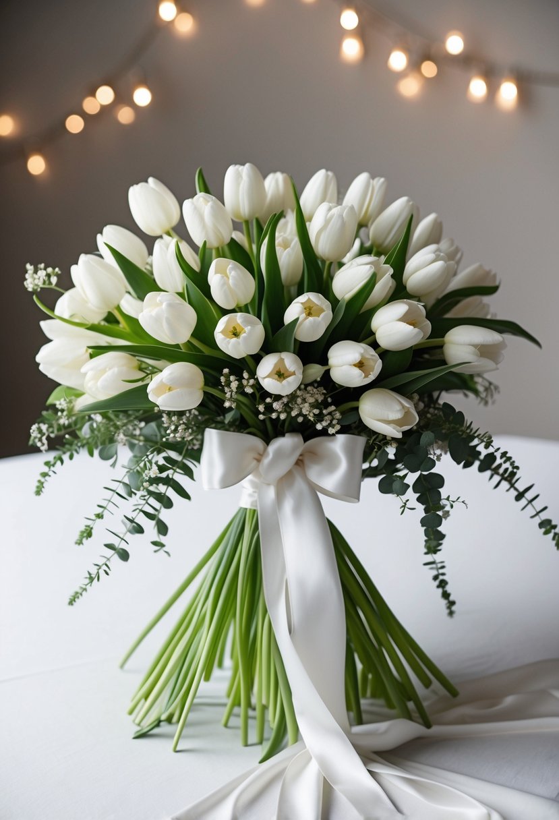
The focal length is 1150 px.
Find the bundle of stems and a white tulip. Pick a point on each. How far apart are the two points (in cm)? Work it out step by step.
Bundle of stems: pixel (255, 648), depth ≈ 95.5 cm
White tulip: pixel (110, 375), depth ≈ 86.6 cm
Gap across the image ≈ 24.8 cm
Depth gap = 95.5 − 86.6 = 8.9 cm
Total distance = √(gap across the image² + depth gap²) = √(24.8² + 8.9²) = 26.3 cm
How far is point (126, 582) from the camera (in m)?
1.247
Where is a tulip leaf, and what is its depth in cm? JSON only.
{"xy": [478, 322], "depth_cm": 94.8}
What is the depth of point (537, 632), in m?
1.105
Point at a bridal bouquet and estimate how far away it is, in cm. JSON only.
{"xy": [276, 422], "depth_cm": 93.6}
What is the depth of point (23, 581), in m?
1.243
